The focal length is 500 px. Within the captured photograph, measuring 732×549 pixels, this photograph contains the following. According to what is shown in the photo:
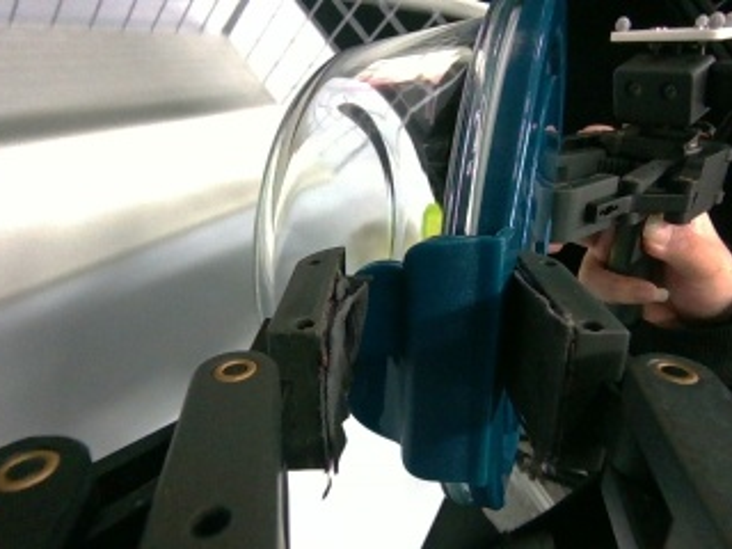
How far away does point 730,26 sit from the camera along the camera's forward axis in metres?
0.228

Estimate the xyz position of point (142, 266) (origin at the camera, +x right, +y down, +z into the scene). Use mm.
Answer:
(-129, -5, 290)

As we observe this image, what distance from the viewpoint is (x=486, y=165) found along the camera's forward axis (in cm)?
10.1

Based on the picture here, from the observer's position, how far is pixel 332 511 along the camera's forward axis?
0.291 metres

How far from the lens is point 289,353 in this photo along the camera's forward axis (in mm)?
74

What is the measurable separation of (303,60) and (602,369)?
52.9 centimetres

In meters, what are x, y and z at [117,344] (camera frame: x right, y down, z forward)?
(-0.128, 0.036, 0.259)

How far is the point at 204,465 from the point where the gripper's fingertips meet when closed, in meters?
0.068

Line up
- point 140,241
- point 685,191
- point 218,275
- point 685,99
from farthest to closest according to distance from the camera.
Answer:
point 218,275, point 140,241, point 685,99, point 685,191

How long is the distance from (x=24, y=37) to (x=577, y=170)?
32.7 centimetres

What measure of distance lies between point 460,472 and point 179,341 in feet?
0.723

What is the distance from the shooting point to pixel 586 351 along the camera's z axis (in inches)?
2.64

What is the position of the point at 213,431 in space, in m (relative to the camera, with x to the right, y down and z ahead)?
(-0.018, 0.018, 0.058)

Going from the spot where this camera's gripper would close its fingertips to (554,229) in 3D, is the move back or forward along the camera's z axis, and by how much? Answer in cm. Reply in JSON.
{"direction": "forward", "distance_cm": 9.0}

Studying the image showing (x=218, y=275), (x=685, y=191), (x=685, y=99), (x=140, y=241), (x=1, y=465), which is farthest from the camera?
(x=218, y=275)

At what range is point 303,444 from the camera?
0.076 metres

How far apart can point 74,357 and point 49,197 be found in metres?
0.085

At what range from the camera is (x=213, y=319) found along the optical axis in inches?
11.98

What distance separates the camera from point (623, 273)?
275 millimetres

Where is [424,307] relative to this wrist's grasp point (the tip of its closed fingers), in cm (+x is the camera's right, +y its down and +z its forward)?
(-0.2, -0.1, -2.1)

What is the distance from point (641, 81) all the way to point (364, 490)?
28.1 centimetres

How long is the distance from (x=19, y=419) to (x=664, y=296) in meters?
0.324

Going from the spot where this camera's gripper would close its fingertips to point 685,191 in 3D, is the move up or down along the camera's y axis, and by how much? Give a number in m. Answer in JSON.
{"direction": "up", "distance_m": 0.044}

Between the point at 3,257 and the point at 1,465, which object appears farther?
the point at 3,257

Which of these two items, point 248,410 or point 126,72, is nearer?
point 248,410

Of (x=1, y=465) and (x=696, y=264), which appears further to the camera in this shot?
(x=696, y=264)

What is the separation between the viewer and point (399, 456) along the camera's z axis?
0.345 m
